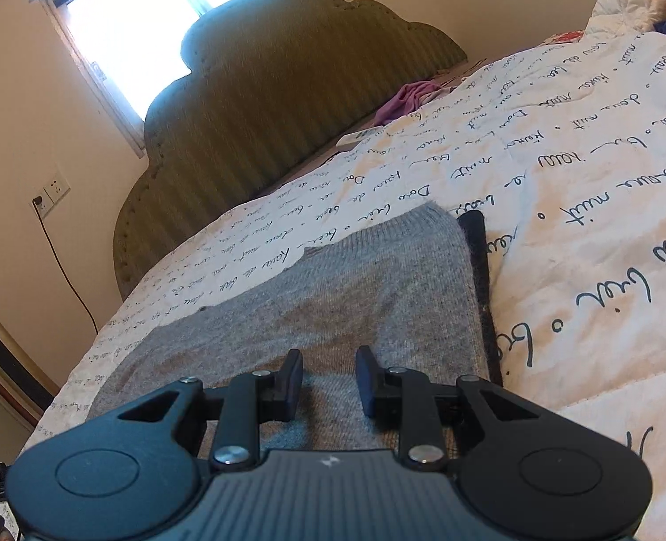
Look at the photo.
Query: Work out how far the surface at 517,339 is from the bed near 577,170.
[A] 11 inches
[B] 3 inches
[C] 6 inches
Result: [C] 6 inches
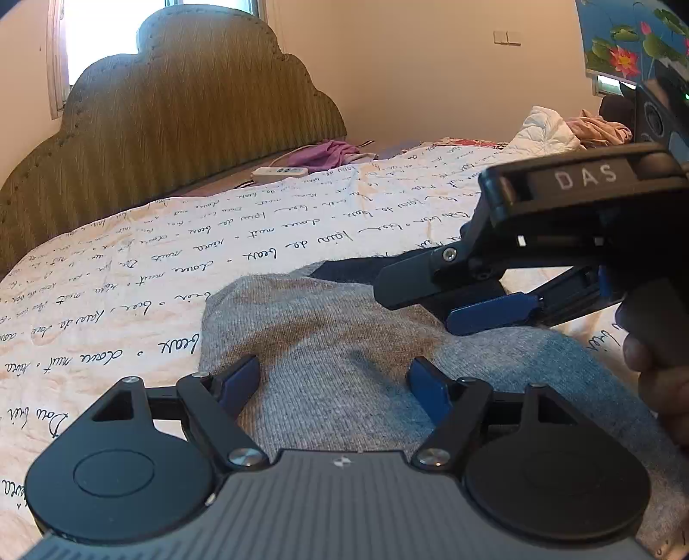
Query: Work out how far the surface at 323,549 is from the bed near 172,267.
[A] 29 inches
[B] 14 inches
[C] 62 inches
[D] 6 inches
Result: [B] 14 inches
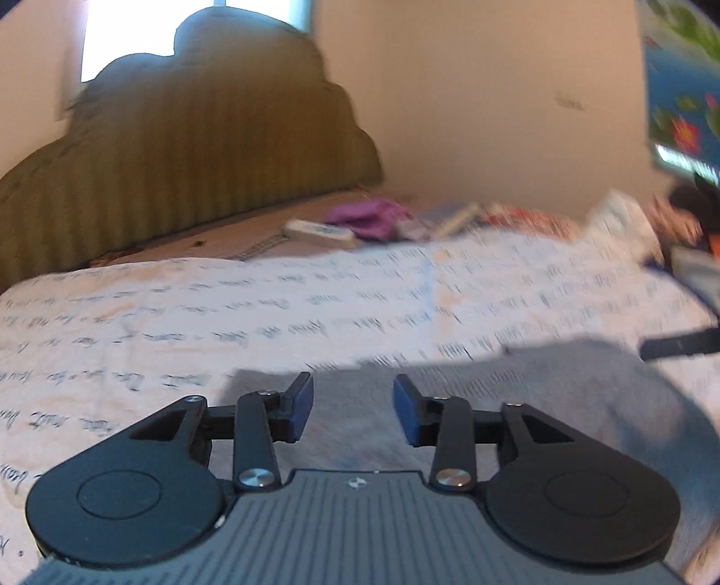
Query: Work out how far the olive scalloped headboard near 189,152 is from the small grey garment near 562,386.
[A] 75 inches
[B] 40 inches
[C] 139 inches
Result: [B] 40 inches
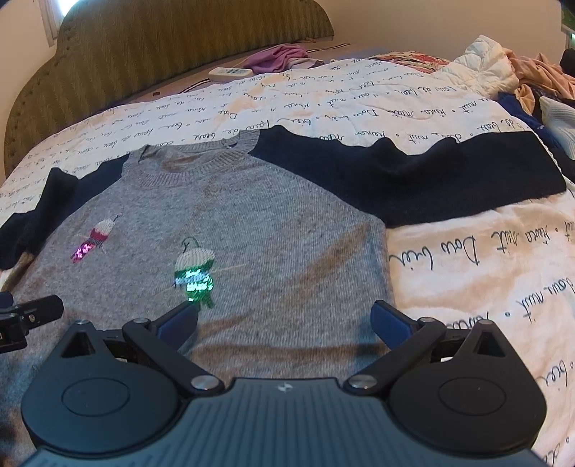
Query: Work out how far the surface at 251,203 is from the green bird near 194,272. No need to be exact.
Result: 3 inches.
